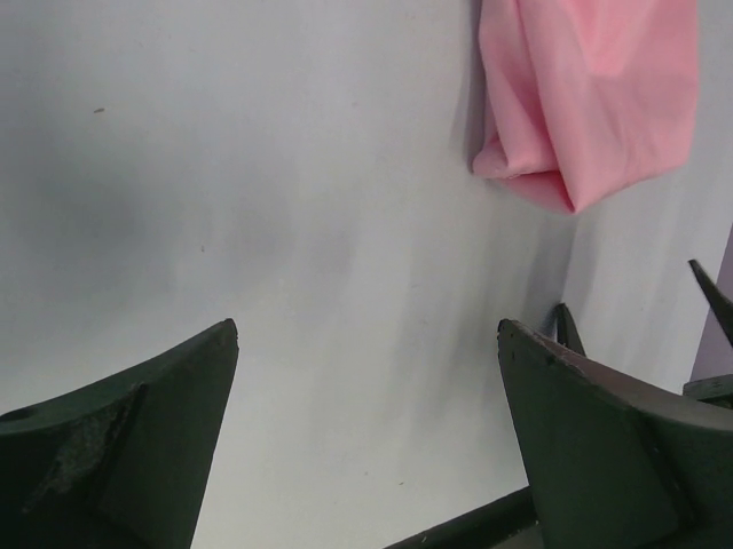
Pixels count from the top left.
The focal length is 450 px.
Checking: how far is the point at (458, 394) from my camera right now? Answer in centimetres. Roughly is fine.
Roughly 29 cm
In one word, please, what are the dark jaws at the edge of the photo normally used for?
Gripping
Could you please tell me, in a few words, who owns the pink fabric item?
Sorry, the photo can't tell.
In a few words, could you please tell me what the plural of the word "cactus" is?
Cacti or cactuses.
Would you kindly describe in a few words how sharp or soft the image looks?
Somewhat soft and slightly blurry.
